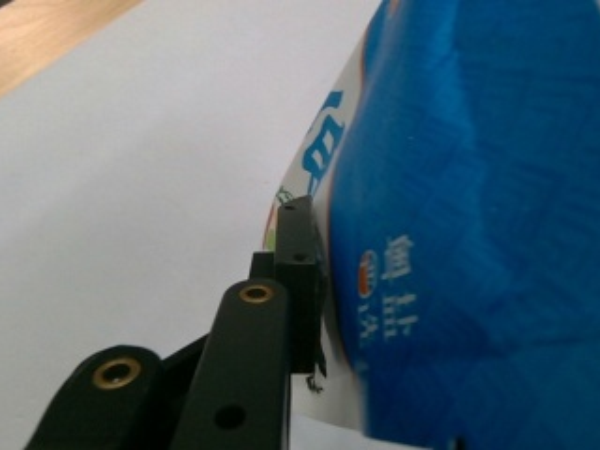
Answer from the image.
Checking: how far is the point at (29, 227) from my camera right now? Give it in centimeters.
Approx. 21.5 centimeters
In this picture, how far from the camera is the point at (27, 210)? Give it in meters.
Approx. 0.219 meters
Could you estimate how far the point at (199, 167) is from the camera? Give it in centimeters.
Approx. 24.5 centimeters
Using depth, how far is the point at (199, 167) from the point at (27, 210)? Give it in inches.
Approx. 3.8 inches
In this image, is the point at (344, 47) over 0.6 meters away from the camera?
No
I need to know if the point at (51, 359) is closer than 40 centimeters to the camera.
Yes
